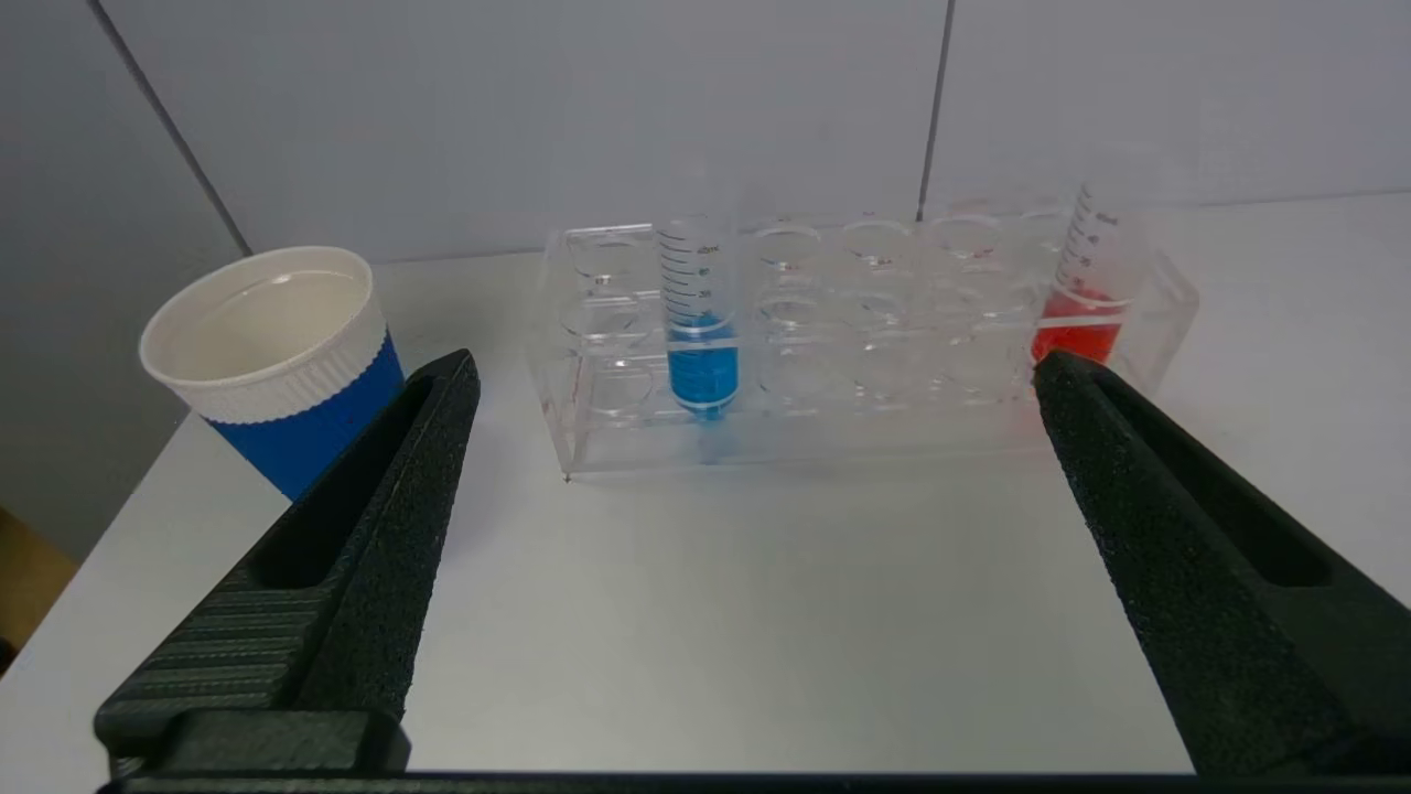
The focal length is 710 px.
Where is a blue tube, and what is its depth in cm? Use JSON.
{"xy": [699, 331], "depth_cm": 26.2}
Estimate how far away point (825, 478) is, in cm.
31.6
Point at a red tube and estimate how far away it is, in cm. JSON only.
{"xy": [1086, 287], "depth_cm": 25.6}
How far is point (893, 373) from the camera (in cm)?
32.5
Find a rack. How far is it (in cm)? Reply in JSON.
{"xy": [839, 365], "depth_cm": 32.5}
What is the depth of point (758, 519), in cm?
30.2
